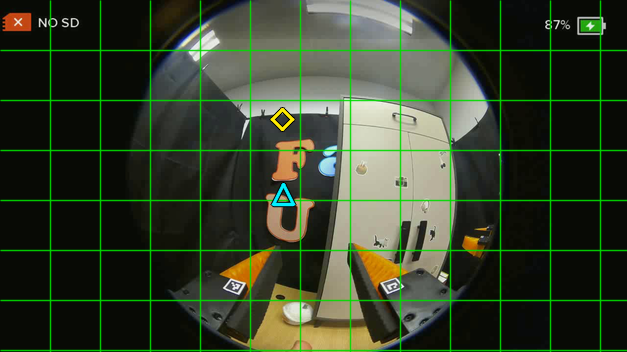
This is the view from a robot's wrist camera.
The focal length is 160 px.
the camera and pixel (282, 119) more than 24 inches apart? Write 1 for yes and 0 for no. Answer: 1
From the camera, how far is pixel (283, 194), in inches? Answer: Around 43.1 inches.
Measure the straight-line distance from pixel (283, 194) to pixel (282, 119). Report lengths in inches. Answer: Close to 29.8 inches.
